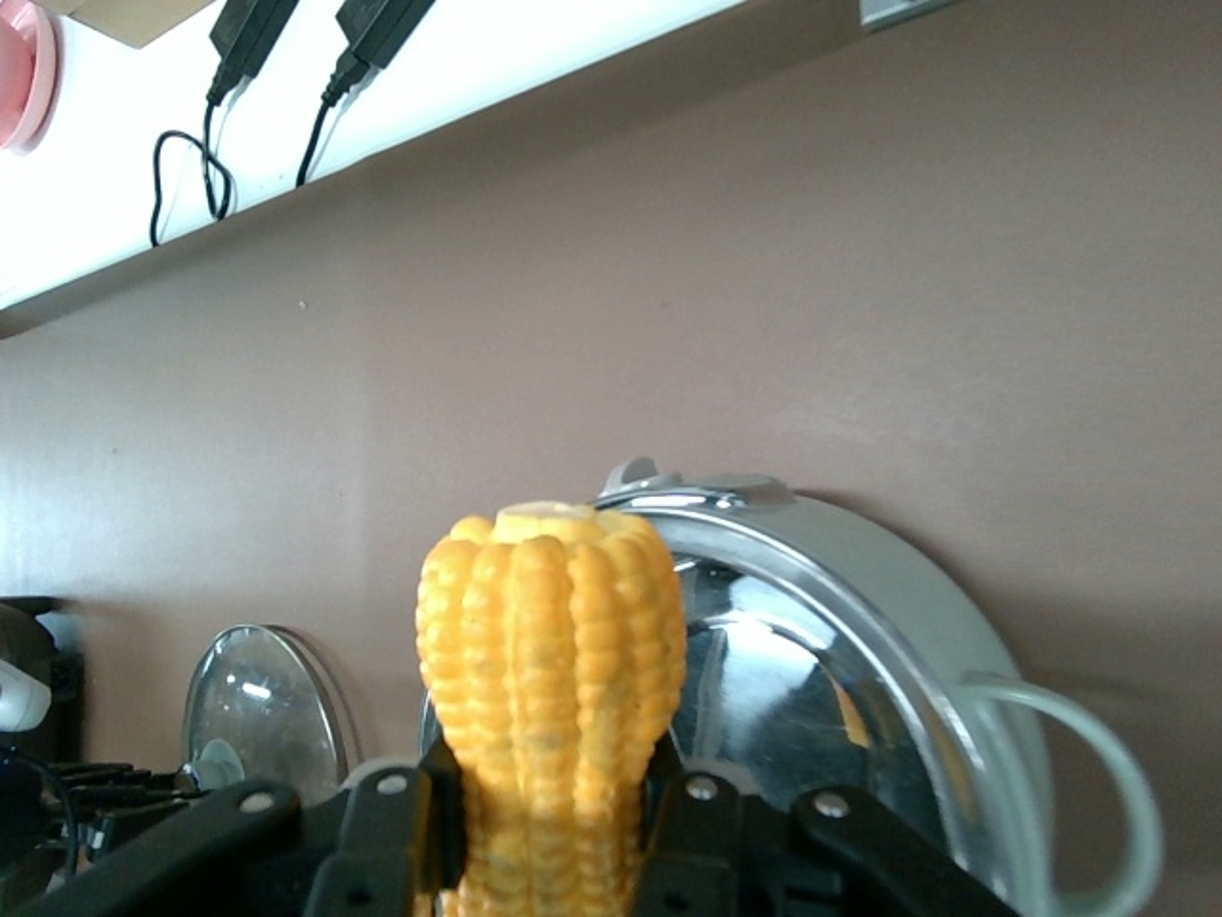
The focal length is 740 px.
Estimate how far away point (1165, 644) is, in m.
0.296
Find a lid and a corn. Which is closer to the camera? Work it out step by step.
Lid: pixel (264, 711), depth ≈ 60.5 cm
Corn: pixel (548, 612), depth ≈ 11.6 cm
Comparison: 11.6 < 60.5
Closer to the camera: corn
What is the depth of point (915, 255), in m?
0.356
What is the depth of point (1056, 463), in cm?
32.0
